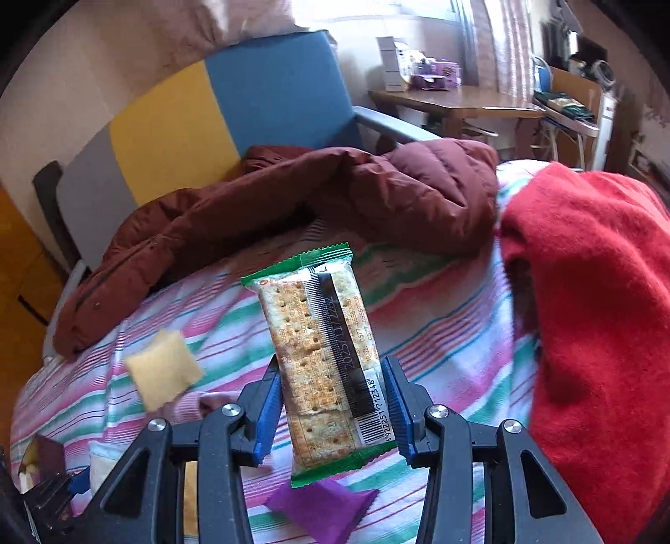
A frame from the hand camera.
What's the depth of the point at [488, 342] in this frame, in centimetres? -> Around 17.1 cm
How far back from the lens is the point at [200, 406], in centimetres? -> Around 15.2 cm
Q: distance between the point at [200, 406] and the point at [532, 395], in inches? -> Around 9.5 in
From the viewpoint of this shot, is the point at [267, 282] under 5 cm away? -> No
